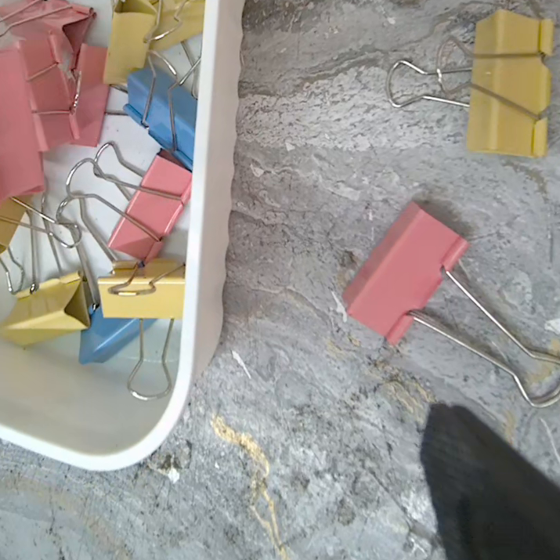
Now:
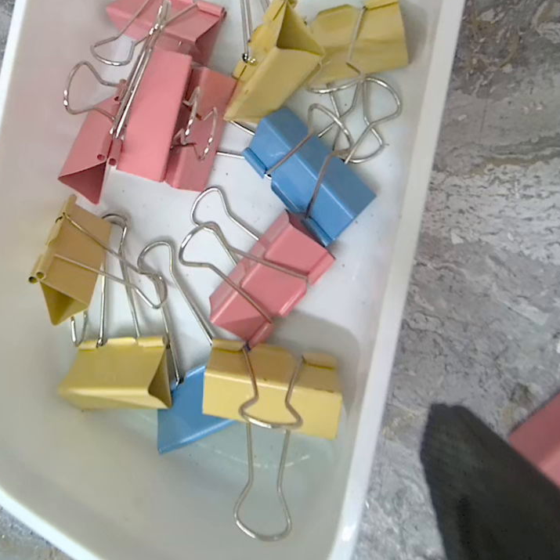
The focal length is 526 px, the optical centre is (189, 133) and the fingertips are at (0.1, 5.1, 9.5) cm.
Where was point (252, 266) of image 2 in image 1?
[136, 196]
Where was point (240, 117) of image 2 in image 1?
[114, 80]
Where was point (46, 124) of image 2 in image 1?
out of view
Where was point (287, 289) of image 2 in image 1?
[167, 210]
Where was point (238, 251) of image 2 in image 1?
[129, 190]
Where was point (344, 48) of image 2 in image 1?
[175, 9]
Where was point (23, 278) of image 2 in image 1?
out of view
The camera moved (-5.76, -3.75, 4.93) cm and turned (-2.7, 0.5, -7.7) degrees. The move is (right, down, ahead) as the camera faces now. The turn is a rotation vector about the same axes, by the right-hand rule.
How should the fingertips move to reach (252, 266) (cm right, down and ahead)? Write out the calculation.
In image 1: (136, 196)
Lens distortion: small
Corrected for the turn = (136, 196) rotated by (2.7, -0.5, 7.7) degrees = (125, 163)
Disparity in x = 125 - 252 = -127 px
Pixels from centre = 125 - 189 = -64 px
Depth = (focal length * move right - pixels from centre * move ahead) / disparity = (526 * (-5.76) - (-64) * 4.93) / (-127) = (-3029.76 - (-315.52)) / (-127) = -2714.24 / (-127) = 21.4 cm
Right of the camera ≈ 2.6 cm
Down from the camera ≈ 5.0 cm
From the fingertips = (right, down, depth) - fingertips = (2.6, 5.0, 21.4) - (0.1, 5.1, 9.5) = (2.5, -0.1, 11.9) cm
If I closed now, would that point be between the fingertips? no
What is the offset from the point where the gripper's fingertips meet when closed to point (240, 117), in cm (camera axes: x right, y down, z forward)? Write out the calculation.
In image 1: (114, 80)
Lens distortion: small
Corrected for the turn = (114, 80) rotated by (2.7, -0.5, 7.7) degrees = (118, 45)
Disparity in x = 118 - 240 = -122 px
Pixels from centre = 118 - 189 = -71 px
Depth = (focal length * move right - pixels from centre * move ahead) / disparity = (526 * (-5.76) - (-71) * 4.93) / (-122) = (-3029.76 - (-350.03)) / (-122) = -2679.73 / (-122) = 22.0 cm
Right of the camera = (x - centre x) * depth / focal length = (240 - 189) * 22.0 / 526 = 2.1 cm
Down from the camera = (y - centre y) * depth / focal length = (117 - 133) * 22.0 / 526 = -0.7 cm
From the fingertips = (right, down, depth) - fingertips = (2.1, -0.7, 22.0) - (0.1, 5.1, 9.5) = (2.0, -5.8, 12.5) cm
If I closed now, would that point be between the fingertips? no
